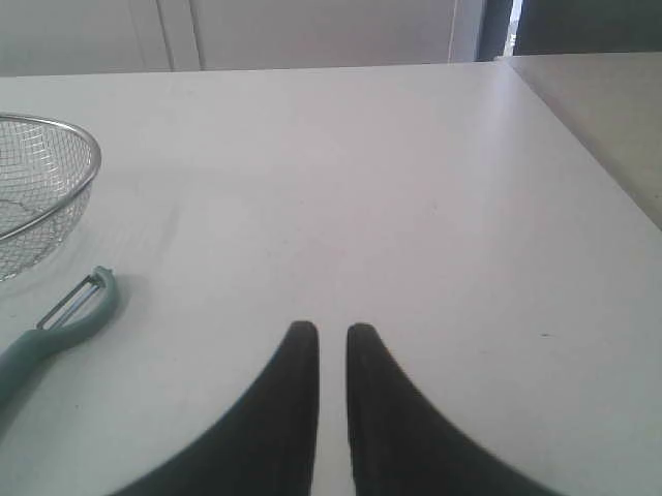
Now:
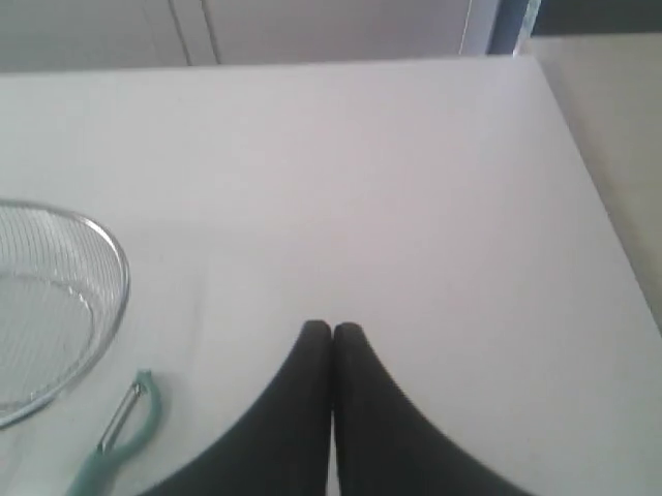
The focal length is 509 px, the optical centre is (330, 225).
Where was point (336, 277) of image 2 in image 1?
[321, 196]
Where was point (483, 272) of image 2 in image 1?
[472, 188]
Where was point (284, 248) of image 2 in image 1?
[268, 178]
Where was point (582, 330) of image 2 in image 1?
[582, 224]
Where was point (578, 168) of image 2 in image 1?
[559, 122]
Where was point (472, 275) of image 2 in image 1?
[461, 191]
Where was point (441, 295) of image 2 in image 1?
[430, 204]
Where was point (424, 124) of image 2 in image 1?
[407, 101]
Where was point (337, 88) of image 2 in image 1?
[324, 83]
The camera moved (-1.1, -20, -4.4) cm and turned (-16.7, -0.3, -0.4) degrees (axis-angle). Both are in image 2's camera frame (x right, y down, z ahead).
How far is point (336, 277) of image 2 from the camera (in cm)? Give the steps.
Same point in image 1: (321, 196)
Lens distortion: small
Corrected for the turn = (321, 196) rotated by (16.7, 0.3, 0.4) degrees = (324, 40)
Parallax in y = 40 − 277 = -237 px
Pixels from centre = 40 − 225 = -185 px
Depth = (focal length × move down − pixels from centre × move ahead) ÷ parallax = (509 × (-20) − (-185) × (-4.4)) ÷ (-237) = (-10180 − 814) ÷ (-237) = -10994 ÷ (-237) = 46.4 cm
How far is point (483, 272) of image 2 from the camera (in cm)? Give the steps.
Same point in image 1: (472, 188)
Lens distortion: small
Corrected for the turn = (472, 188) rotated by (16.7, 0.3, 0.4) degrees = (485, 32)
Parallax in y = 32 − 272 = -240 px
Pixels from centre = 32 − 225 = -193 px
Depth = (focal length × move down − pixels from centre × move ahead) ÷ parallax = (509 × (-20) − (-193) × (-4.4)) ÷ (-240) = (-10180 − 849.2) ÷ (-240) = -11029.2 ÷ (-240) = 46.0 cm
